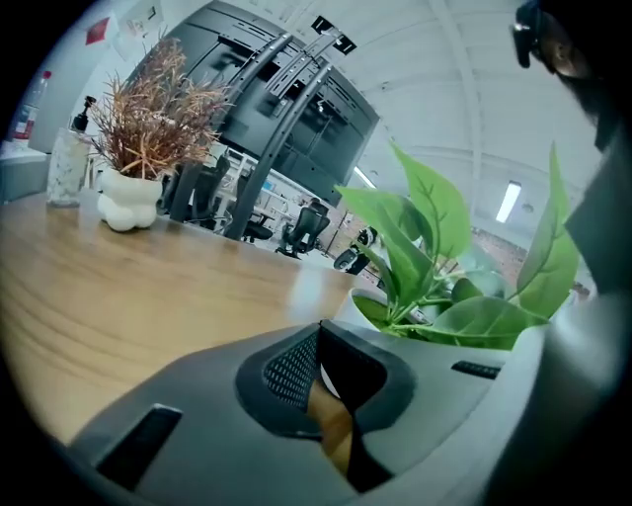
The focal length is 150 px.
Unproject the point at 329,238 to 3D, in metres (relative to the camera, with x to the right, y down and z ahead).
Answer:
(0.385, -0.401, 4.708)

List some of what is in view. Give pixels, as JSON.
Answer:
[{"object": "flower pot", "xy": [356, 304]}]

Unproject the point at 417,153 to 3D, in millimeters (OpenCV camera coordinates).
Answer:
(1855, -1814, 2170)

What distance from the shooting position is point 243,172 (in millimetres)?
2372

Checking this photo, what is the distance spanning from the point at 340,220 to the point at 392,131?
9.570 feet

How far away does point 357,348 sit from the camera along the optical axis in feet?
0.227

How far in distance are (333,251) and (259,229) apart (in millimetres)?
3061

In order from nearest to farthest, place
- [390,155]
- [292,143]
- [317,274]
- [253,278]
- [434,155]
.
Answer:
1. [253,278]
2. [317,274]
3. [292,143]
4. [434,155]
5. [390,155]

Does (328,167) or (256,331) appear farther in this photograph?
(328,167)

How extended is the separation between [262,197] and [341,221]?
97.67 inches

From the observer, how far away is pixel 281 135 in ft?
1.363

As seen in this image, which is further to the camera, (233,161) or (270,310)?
(233,161)

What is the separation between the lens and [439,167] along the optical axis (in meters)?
2.111

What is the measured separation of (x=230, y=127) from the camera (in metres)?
0.391

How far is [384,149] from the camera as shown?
251.4 centimetres

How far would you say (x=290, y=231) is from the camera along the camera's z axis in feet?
7.920

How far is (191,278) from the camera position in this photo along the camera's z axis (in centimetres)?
15.1

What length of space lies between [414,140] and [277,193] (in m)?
2.883
